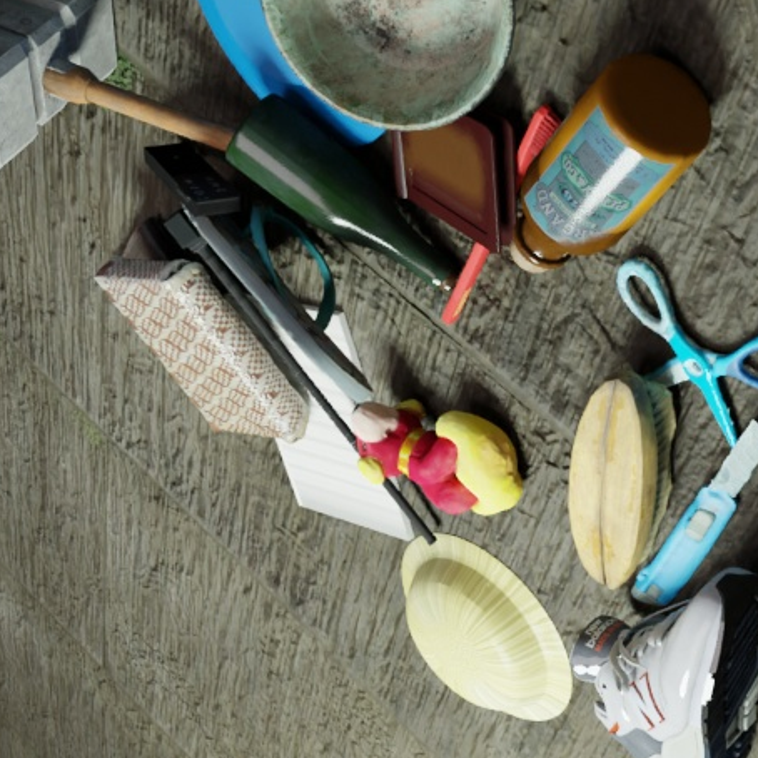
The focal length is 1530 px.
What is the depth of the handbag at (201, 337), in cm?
124.1
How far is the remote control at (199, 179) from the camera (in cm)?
112.4
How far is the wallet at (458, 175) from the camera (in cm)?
96.0
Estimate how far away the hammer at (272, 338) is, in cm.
119.1
